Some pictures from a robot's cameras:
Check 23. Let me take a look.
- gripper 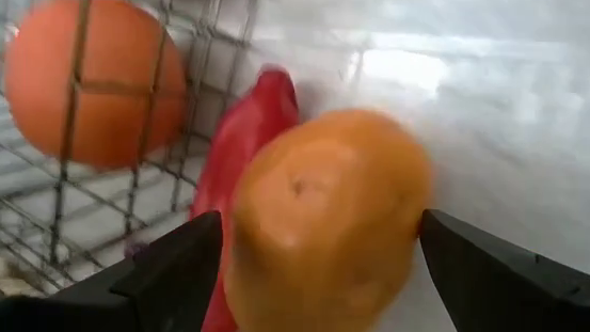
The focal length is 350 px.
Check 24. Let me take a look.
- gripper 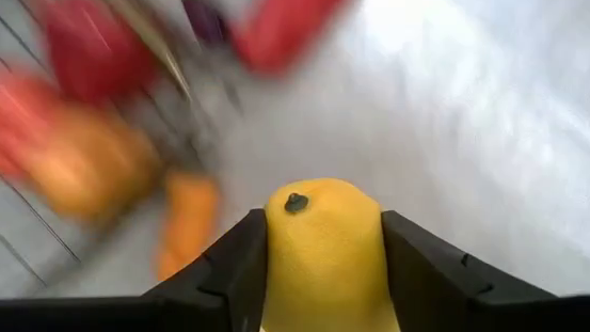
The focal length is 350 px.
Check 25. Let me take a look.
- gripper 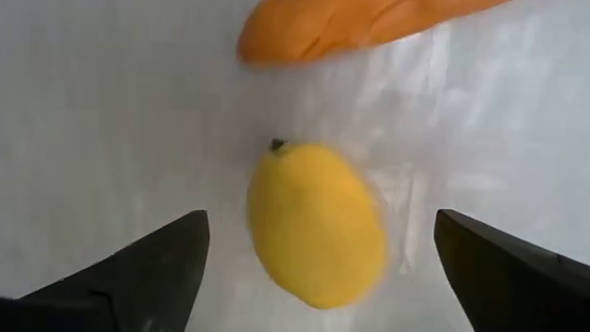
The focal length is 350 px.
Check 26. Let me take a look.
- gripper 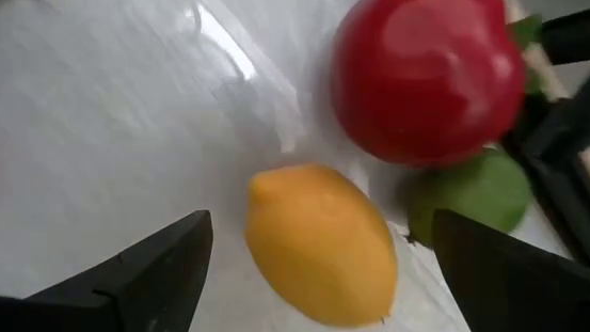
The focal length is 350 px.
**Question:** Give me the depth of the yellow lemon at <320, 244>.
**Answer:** Approximately 5.0in

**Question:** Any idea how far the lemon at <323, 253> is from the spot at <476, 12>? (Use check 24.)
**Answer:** Approximately 7.3in

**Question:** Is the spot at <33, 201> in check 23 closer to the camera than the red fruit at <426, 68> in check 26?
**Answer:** No

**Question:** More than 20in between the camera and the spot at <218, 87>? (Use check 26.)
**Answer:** No

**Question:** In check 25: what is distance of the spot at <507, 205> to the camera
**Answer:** Approximately 6.5in

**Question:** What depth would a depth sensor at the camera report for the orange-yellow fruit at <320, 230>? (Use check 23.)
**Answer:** Approximately 3.7in

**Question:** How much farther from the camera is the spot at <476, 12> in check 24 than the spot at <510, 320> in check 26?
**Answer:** 5.0in

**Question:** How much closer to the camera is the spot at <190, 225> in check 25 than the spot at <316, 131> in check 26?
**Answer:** 3.1in

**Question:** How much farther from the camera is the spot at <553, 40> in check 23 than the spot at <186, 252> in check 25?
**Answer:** 1.5in

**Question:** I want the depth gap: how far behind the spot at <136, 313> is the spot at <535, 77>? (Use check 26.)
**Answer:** Approximately 4.3in

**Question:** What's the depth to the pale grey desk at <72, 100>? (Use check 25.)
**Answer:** Approximately 5.9in

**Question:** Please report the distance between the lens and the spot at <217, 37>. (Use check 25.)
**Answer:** Approximately 5.6in

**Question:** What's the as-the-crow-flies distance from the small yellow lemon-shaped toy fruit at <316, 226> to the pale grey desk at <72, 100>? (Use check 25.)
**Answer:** Approximately 4.7in

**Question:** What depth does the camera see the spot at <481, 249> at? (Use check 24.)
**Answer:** Approximately 9.0in

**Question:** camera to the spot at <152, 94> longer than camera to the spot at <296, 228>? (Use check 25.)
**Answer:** Yes

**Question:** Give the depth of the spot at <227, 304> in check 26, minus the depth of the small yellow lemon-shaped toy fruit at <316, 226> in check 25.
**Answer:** 2.0in

